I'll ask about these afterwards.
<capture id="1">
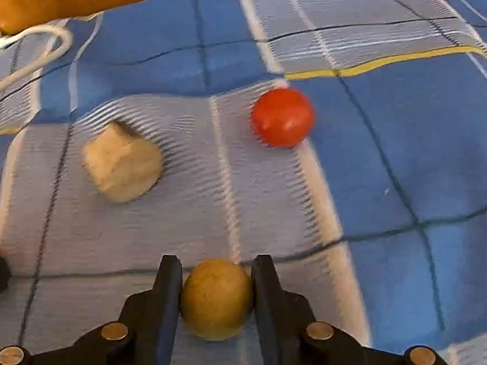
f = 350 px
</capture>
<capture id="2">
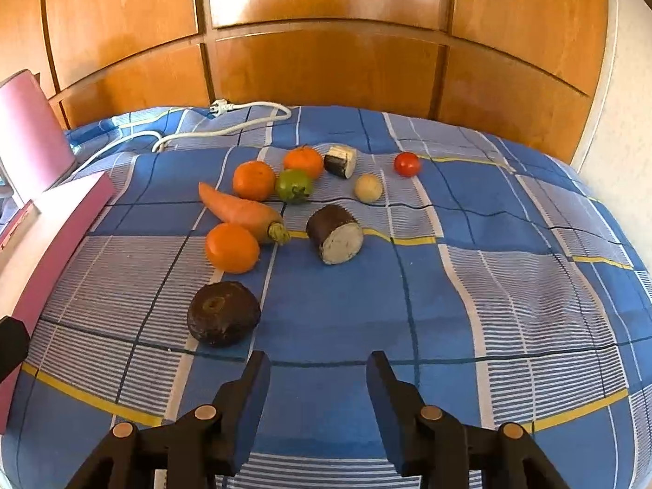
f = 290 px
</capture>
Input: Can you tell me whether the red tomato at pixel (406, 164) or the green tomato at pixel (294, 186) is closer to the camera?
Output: The green tomato is nearer the lens.
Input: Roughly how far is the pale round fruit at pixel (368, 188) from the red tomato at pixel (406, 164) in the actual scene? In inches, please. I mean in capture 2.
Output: ~2.7 inches
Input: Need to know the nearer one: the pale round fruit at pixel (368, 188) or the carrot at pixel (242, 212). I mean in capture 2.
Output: The closer one is the carrot.
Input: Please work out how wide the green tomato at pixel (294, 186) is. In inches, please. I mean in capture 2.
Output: Approximately 1.3 inches.
